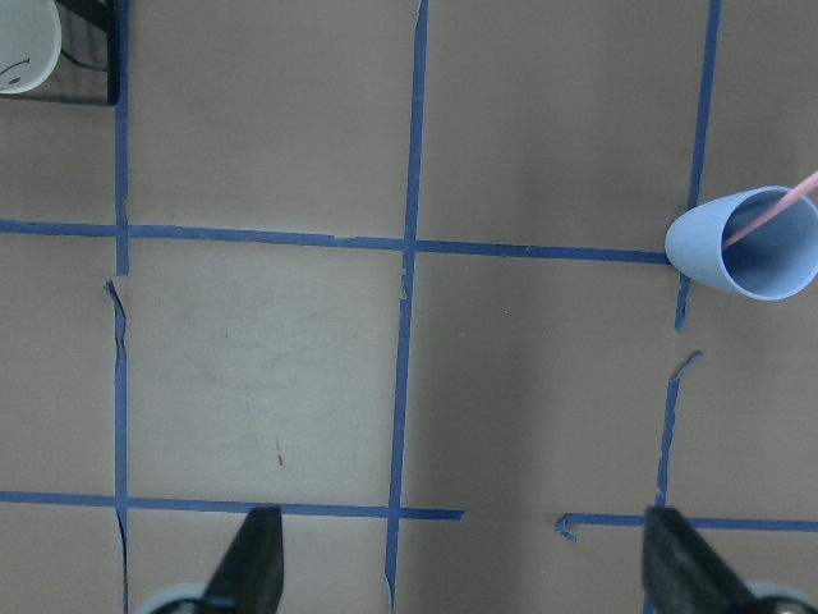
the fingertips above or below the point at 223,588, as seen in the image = above
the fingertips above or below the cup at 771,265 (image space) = below
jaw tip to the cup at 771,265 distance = 406 millimeters
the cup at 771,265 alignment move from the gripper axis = right: 261 millimeters, up: 57 millimeters
